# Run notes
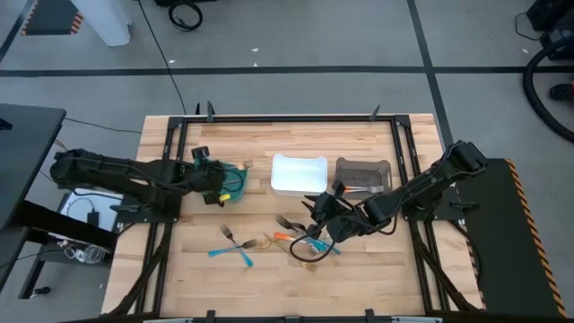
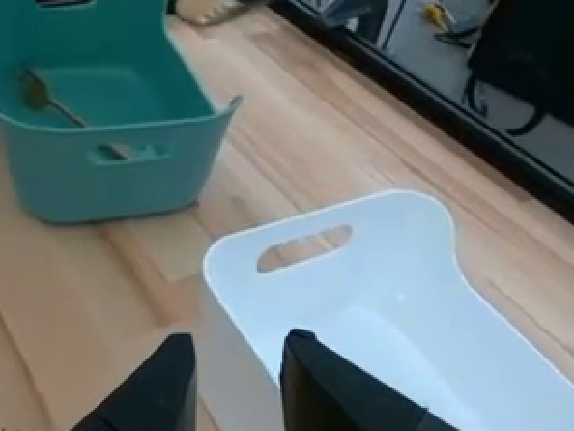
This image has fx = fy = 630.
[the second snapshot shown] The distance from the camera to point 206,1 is 61.7 centimeters.
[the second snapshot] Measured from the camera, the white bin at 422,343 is 35.3 centimeters away.
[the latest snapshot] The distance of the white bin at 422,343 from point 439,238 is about 6.2 centimeters.
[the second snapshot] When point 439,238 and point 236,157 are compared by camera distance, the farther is point 236,157.
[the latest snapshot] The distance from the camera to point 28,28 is 45.9 centimeters.
